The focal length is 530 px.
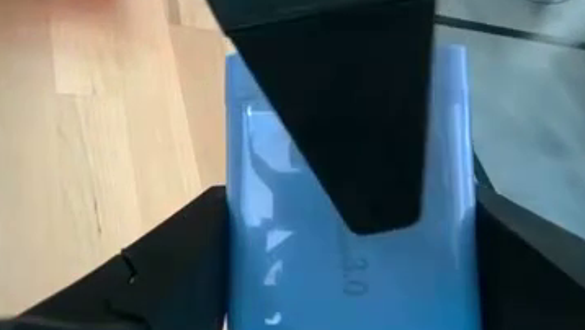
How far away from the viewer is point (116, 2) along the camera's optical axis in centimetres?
43.8

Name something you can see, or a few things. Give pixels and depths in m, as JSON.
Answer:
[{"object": "block", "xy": [345, 270], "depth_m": 0.093}]

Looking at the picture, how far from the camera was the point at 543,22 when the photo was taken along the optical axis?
10.077ft

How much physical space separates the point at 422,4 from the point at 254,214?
4.7 centimetres

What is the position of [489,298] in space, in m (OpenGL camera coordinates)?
(0.034, -0.023, -0.093)

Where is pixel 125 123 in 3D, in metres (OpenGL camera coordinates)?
(-0.120, 0.031, -0.383)

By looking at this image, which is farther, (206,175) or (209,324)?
(206,175)

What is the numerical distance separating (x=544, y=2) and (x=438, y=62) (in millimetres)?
3679

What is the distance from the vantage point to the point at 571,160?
237.7 cm

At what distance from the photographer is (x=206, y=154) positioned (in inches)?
15.91

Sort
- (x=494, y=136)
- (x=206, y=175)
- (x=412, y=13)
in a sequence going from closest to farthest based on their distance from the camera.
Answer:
(x=412, y=13), (x=206, y=175), (x=494, y=136)

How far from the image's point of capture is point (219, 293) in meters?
0.093

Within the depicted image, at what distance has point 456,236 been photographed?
0.303 ft

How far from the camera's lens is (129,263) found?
74 mm

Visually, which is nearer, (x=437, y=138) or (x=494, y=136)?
(x=437, y=138)

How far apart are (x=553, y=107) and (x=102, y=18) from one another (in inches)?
102.02

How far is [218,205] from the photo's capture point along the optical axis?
0.314 feet

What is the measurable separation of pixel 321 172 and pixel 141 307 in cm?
3.1
